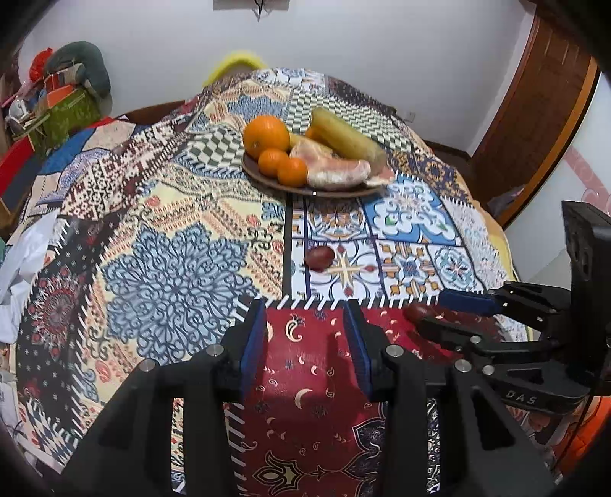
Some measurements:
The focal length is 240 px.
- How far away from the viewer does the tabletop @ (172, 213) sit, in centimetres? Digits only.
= 20.2
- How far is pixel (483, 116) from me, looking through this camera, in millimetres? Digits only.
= 1450
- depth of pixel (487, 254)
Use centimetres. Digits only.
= 26.7
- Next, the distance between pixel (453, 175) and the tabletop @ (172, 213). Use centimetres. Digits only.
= 45.6
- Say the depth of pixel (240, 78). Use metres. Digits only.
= 0.491
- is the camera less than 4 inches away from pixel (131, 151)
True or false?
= false
